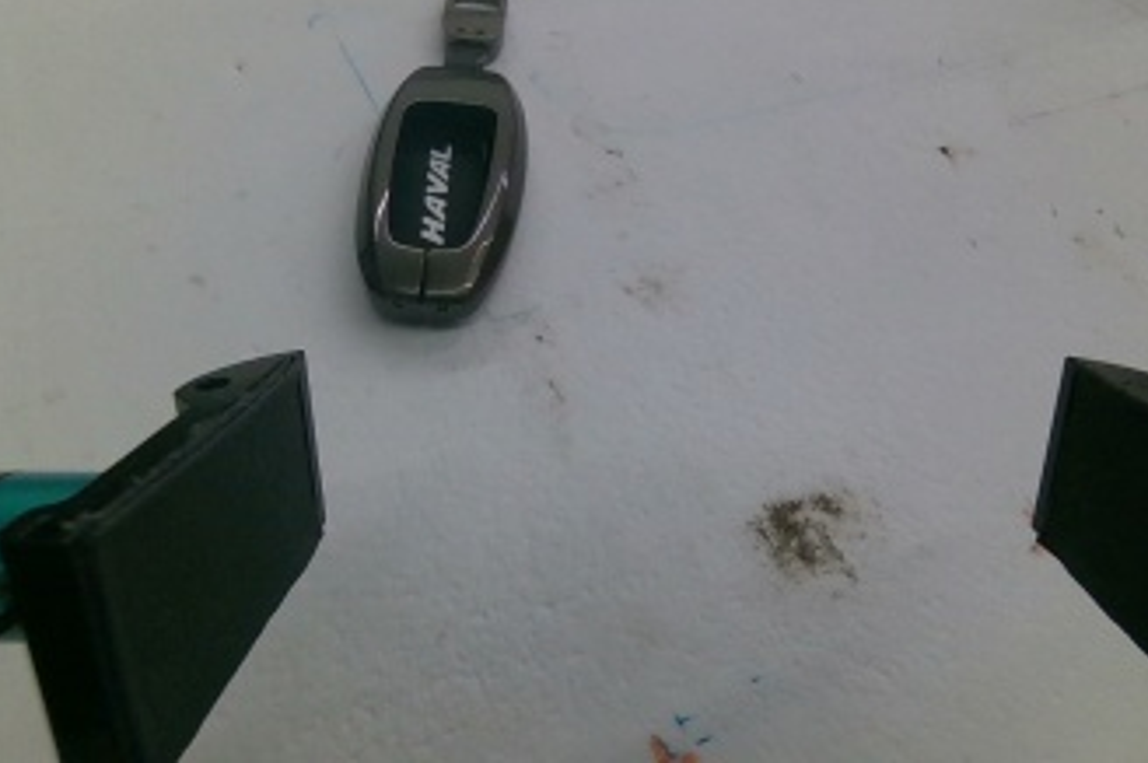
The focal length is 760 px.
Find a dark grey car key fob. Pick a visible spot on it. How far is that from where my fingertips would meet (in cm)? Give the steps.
Where the fingertips would meet: pixel (667, 393), depth ≈ 11.4 cm
Dark grey car key fob: pixel (446, 169), depth ≈ 19.9 cm
Ahead = object depth - fingertip depth = 19.9 - 11.4 = 8.5 cm
Right of the fingertips ≈ -5.1 cm
Down from the fingertips ≈ -5.3 cm
Distance = √(ahead² + right² + down²) = √(8.5² + (-5.1)² + (-5.3)²) = 11.2 cm
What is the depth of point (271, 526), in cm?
8.3
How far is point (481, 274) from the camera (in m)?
0.180
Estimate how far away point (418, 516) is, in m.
0.157
